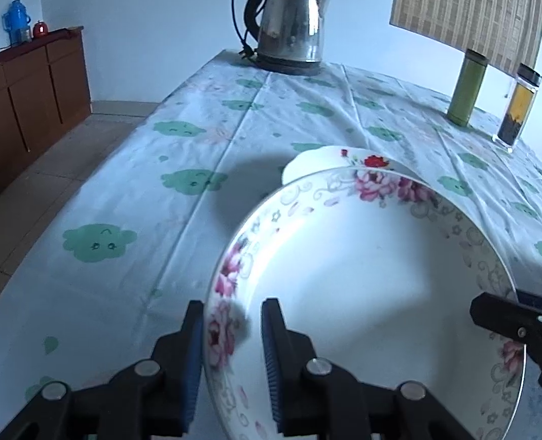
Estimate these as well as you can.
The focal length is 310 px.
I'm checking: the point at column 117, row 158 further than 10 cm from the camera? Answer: Yes
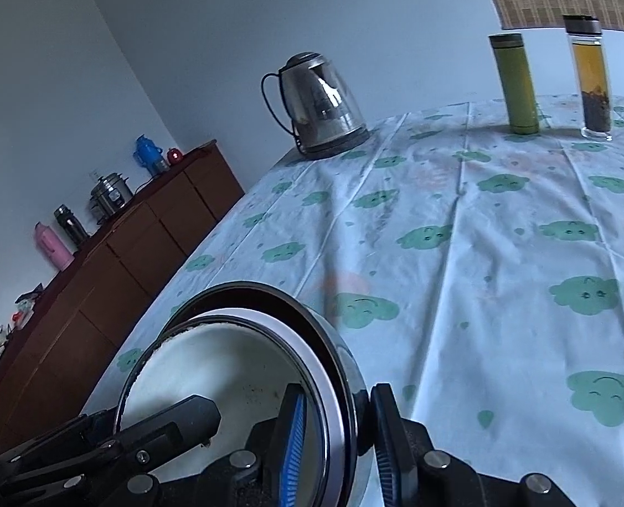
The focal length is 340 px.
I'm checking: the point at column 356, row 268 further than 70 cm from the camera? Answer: No
